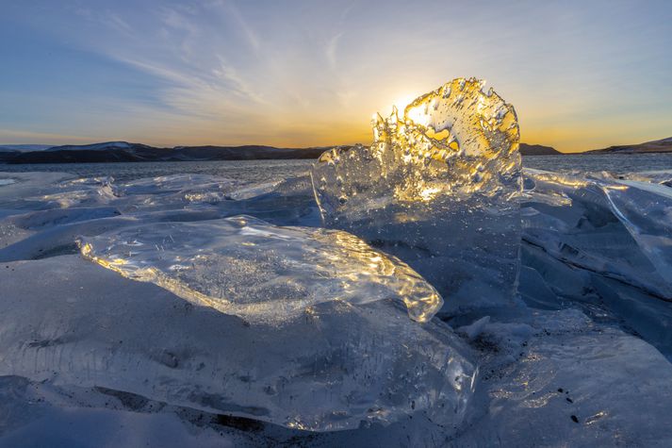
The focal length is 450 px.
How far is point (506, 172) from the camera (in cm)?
97.3
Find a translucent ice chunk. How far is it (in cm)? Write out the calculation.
Position in the image: (261, 267)
Edge pixels: (83, 247), (436, 292)
Size in the image = √((436 − 83)² + (292 − 247)²) = 356 px
True size ≈ 49.6 cm
Distance from the camera = focal length × true size ÷ size in the image = 450 × 49.6 ÷ 356 = 62.7 cm
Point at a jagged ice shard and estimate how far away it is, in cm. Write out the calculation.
Position in the image: (435, 192)
Edge pixels: (377, 115), (513, 294)
Size in the image = √((513 − 377)² + (294 − 115)²) = 225 px
True size ≈ 50.4 cm
Distance from the camera = focal length × true size ÷ size in the image = 450 × 50.4 ÷ 225 = 100.8 cm
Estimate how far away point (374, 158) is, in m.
1.126
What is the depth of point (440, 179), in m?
1.056
